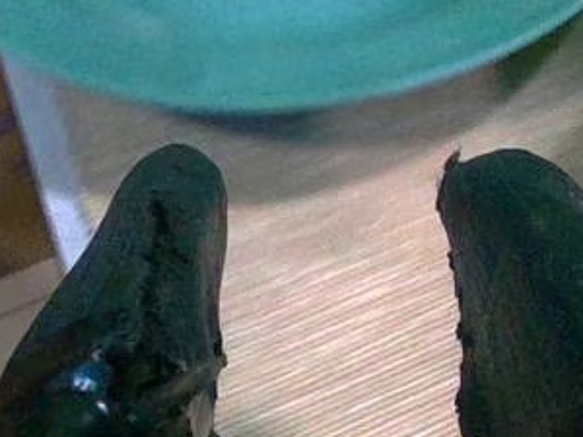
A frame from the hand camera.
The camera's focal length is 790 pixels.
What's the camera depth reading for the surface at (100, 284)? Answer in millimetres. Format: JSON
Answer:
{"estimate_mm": 72}
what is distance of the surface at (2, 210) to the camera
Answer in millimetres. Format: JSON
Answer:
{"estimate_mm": 795}
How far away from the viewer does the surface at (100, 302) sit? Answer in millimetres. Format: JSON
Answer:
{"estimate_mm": 70}
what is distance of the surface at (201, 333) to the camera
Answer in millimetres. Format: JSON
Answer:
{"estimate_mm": 72}
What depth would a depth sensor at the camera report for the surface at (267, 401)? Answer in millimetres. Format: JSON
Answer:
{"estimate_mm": 182}
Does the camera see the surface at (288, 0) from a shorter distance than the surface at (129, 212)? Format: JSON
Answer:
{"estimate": false}
